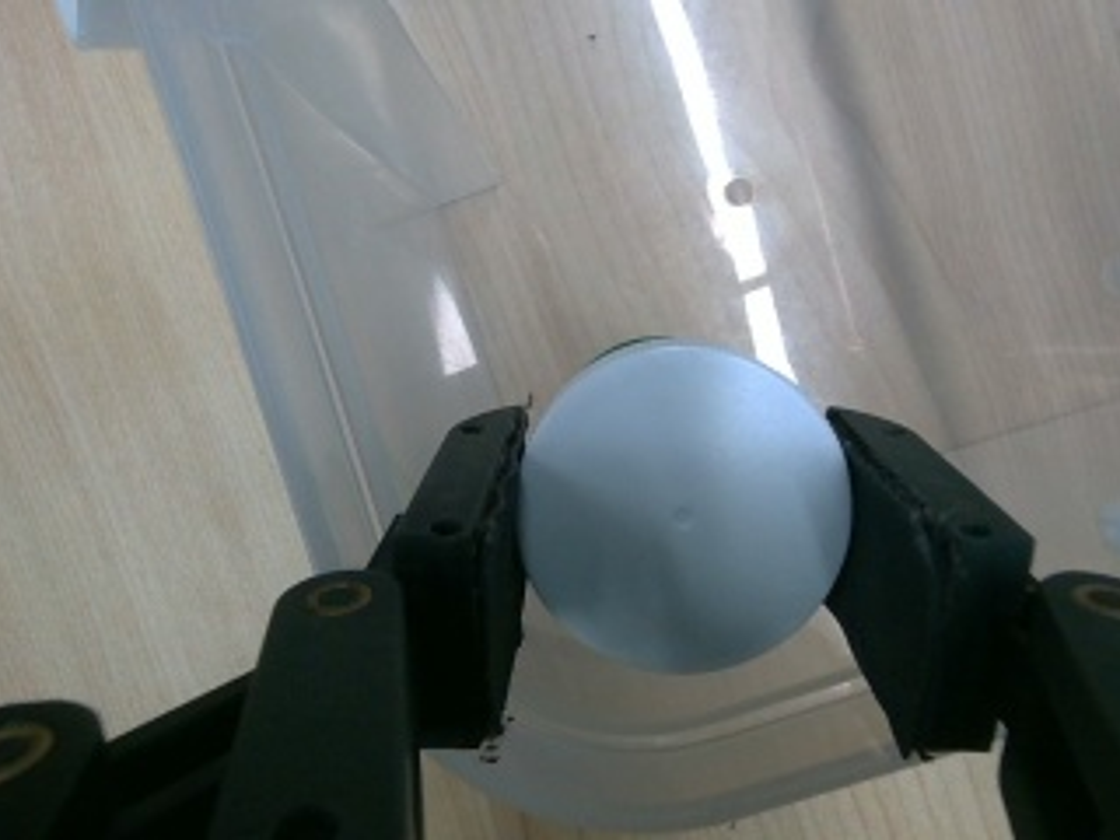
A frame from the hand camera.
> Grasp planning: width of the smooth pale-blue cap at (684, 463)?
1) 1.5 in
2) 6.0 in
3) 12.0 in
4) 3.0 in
1)
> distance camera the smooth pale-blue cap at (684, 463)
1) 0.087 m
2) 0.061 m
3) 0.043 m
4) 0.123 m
1)
